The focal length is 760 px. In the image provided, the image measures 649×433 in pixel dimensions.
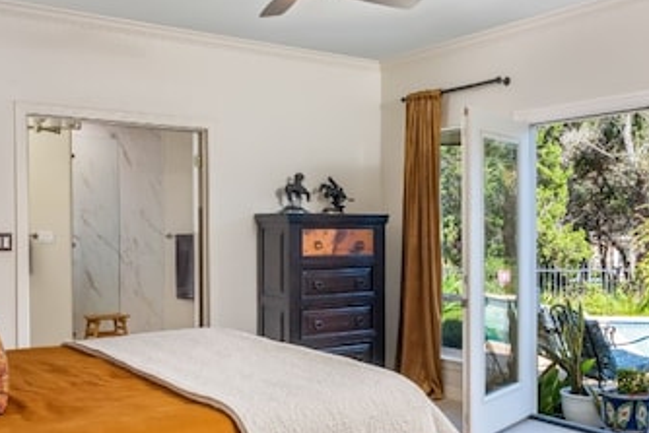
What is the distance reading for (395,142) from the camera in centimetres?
604

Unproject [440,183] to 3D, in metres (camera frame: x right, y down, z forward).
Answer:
(0.84, -0.24, 5.46)

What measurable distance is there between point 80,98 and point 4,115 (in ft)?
1.48

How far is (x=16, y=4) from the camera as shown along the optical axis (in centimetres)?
473

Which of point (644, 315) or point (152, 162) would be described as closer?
point (152, 162)

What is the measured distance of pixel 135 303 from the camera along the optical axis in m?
7.04

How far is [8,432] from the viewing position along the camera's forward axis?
6.63 ft

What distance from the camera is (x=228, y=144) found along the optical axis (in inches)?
218

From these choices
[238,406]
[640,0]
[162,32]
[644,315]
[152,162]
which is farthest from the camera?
[644,315]

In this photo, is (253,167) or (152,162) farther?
(152,162)

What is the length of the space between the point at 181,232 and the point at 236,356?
3931 mm

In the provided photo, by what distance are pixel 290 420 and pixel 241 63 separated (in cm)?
388

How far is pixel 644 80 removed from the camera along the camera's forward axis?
416 centimetres

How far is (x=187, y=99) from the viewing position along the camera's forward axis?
212 inches

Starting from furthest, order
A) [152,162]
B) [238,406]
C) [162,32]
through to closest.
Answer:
[152,162]
[162,32]
[238,406]

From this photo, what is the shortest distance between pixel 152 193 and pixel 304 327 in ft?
8.03

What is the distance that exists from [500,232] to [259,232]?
1.85 m

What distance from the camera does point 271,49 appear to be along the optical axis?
5.68 metres

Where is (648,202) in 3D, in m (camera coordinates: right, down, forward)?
(3.77, -0.16, 8.55)

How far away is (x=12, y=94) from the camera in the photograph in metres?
4.80

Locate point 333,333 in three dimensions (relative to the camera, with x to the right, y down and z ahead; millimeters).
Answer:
(69, 823, 5366)

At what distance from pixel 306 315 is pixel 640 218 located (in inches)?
205

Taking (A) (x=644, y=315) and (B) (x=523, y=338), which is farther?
(A) (x=644, y=315)
